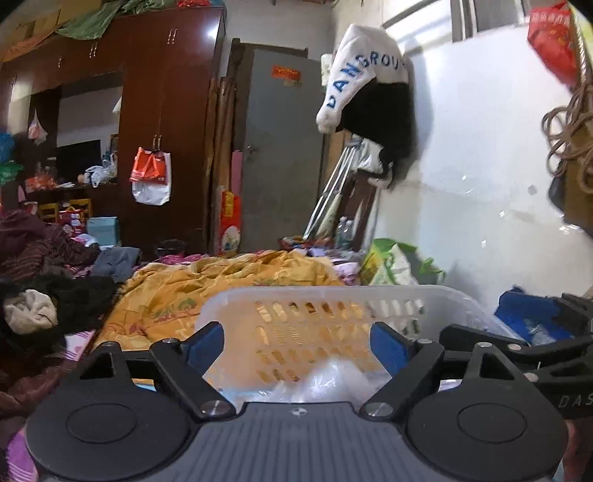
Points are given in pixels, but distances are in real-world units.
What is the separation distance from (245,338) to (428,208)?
107.3 centimetres

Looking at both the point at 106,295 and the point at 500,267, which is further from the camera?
the point at 106,295

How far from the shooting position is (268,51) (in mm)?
2015

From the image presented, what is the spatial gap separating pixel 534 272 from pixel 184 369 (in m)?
0.865

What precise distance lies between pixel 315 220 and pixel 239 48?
76.69 inches

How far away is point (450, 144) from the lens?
2.978 ft

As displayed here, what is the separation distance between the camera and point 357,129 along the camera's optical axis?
3.553ft

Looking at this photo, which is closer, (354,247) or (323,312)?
(323,312)

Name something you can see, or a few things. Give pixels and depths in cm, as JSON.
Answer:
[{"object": "brown wardrobe", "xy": [162, 111], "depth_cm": 178.4}, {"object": "grey door", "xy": [281, 148], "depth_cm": 241.9}, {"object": "yellow quilt", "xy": [208, 281], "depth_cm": 105.4}, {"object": "white slotted plastic basket", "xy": [333, 300], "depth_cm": 26.8}]

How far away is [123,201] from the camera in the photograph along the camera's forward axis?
6.464ft

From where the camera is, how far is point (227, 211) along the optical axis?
2.387m

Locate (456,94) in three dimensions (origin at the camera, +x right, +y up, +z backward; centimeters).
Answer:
(63.5, 67.2, -81.1)

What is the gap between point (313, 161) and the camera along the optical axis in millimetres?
2536

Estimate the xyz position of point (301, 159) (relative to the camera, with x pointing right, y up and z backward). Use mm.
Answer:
(53, 980, -2504)

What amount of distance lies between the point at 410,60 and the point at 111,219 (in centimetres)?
240.0

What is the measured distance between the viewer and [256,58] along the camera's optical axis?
2.021m

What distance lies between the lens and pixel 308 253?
158.9 cm

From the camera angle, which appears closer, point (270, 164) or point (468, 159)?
point (468, 159)
